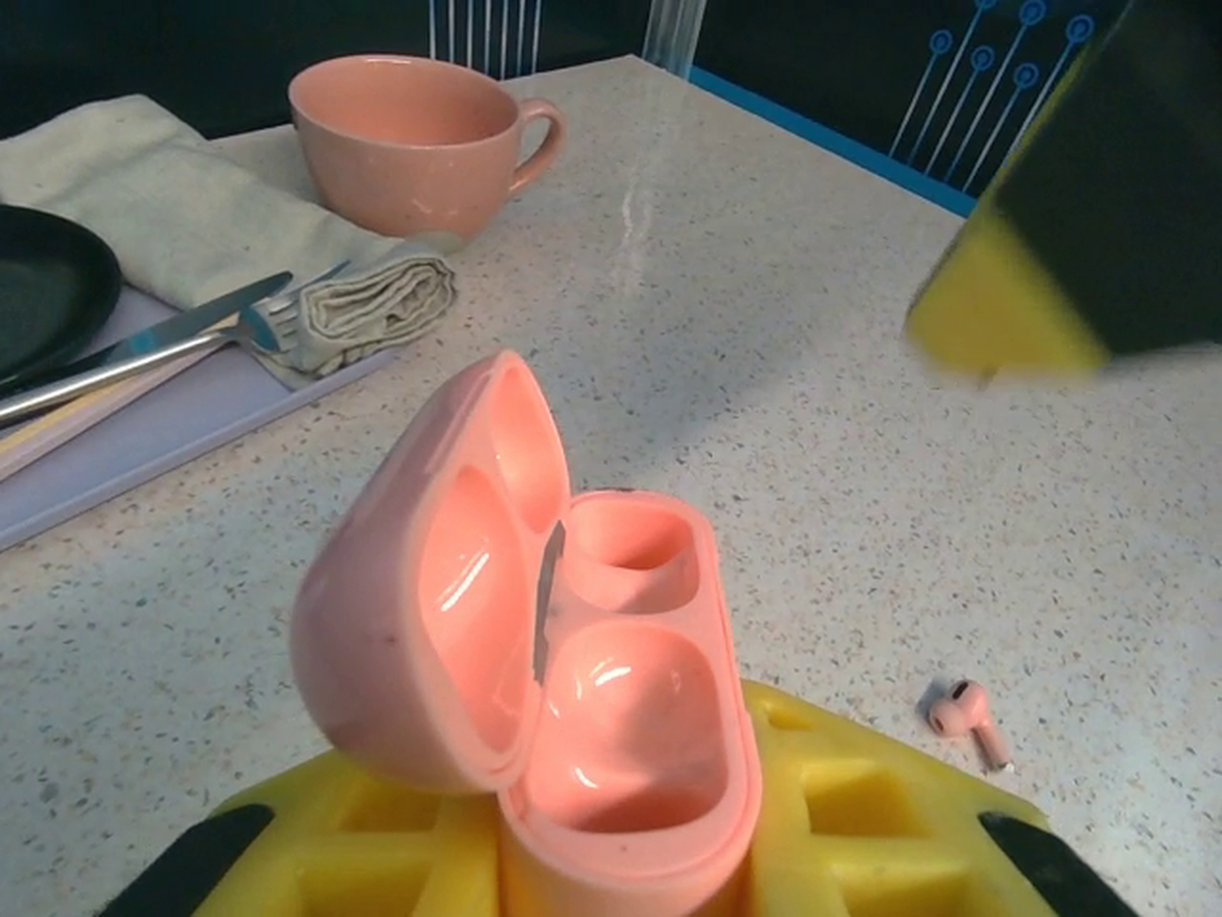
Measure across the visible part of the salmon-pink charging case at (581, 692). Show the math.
Actual span ≈ 4.3 cm
Opposite edges: (369, 484), (746, 853)
Span in the image = √((746 − 369)² + (853 − 484)²) = 528 px
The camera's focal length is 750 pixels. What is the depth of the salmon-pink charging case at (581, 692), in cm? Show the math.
Distance = focal length × actual span / span in the image = 750 × 4.3 / 528 = 6.1 cm
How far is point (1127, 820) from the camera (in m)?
0.26
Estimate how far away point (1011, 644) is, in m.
0.30
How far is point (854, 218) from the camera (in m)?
0.55
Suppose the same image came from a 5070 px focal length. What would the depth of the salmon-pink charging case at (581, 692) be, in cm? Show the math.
Distance = focal length × actual span / span in the image = 5070 × 4.3 / 528 = 41.3 cm
